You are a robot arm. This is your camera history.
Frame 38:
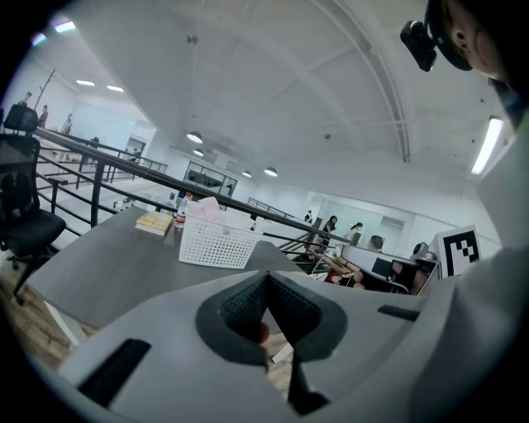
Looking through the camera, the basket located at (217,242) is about 1.6 feet away.
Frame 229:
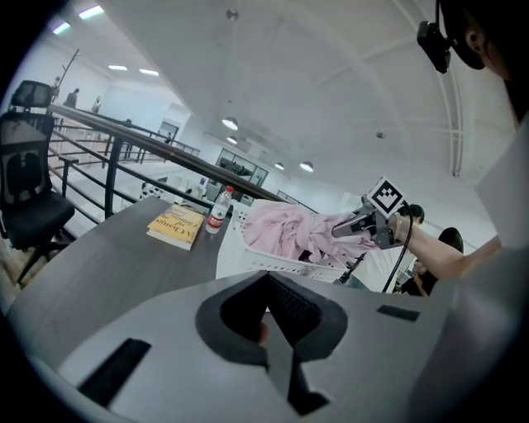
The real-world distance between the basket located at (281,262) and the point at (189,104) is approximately 15.8 feet.
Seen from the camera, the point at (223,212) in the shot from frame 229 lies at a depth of 1.7 feet.
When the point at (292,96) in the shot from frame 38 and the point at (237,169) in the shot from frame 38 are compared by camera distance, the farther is the point at (237,169) in the shot from frame 38.
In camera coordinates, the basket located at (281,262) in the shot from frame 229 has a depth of 0.7 feet.
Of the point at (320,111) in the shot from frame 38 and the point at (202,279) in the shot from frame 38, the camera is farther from the point at (320,111) in the shot from frame 38.
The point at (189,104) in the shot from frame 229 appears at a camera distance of 9.0 feet.
